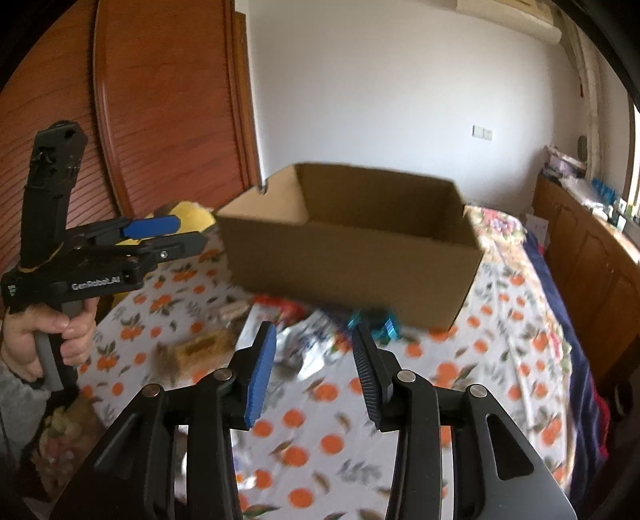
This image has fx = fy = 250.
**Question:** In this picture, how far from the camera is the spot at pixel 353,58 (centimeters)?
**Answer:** About 140.0 centimeters

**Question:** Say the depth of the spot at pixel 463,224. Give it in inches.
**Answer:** About 10.6 inches

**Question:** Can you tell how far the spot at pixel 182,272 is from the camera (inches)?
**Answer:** About 15.5 inches

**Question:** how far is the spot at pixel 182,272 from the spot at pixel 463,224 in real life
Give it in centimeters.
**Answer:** About 44.7 centimeters

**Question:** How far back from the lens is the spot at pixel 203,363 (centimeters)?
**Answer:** About 23.3 centimeters

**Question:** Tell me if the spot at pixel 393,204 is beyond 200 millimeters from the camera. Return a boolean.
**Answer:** True

